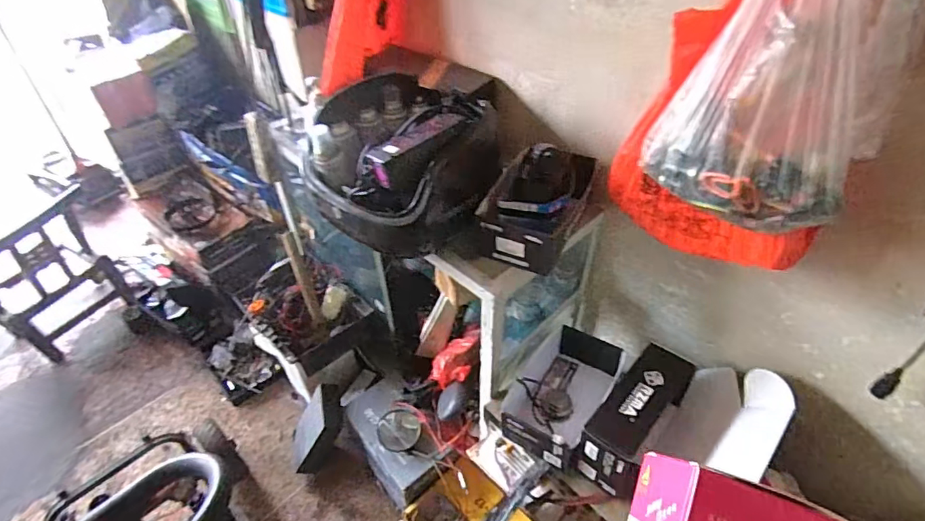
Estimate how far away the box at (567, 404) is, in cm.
104.9
